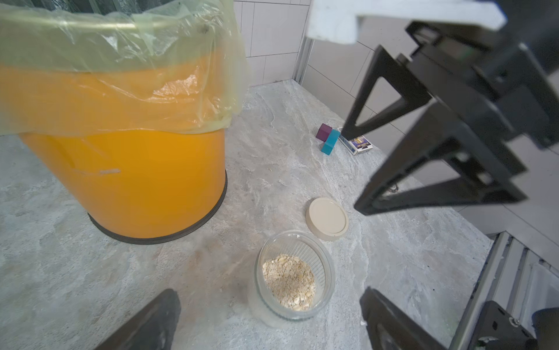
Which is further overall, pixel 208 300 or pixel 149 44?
pixel 208 300

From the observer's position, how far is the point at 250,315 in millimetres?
267

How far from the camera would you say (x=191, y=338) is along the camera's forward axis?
0.791 ft

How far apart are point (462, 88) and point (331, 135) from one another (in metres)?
0.43

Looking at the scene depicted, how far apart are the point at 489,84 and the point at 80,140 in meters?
0.26

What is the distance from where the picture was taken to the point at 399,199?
0.14m

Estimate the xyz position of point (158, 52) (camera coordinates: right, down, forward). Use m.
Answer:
(-0.073, -0.079, 0.126)

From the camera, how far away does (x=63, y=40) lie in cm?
11.0

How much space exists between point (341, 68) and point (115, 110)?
66.1cm

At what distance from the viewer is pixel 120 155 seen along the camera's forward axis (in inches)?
6.88

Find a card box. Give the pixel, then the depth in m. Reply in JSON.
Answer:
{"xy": [358, 145], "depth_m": 0.518}

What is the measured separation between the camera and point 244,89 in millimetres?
207

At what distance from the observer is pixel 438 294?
337 millimetres

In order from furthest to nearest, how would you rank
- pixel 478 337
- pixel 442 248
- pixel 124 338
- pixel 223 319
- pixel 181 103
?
pixel 442 248 > pixel 478 337 > pixel 223 319 > pixel 181 103 > pixel 124 338

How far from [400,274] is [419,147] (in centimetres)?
33.2

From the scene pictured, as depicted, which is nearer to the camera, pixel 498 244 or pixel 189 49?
pixel 189 49

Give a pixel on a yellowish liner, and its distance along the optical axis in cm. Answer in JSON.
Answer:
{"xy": [106, 40], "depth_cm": 11.5}

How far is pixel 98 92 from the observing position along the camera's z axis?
13.1 cm

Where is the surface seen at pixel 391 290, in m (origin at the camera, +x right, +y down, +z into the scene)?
(0.200, 0.166, 0.325)
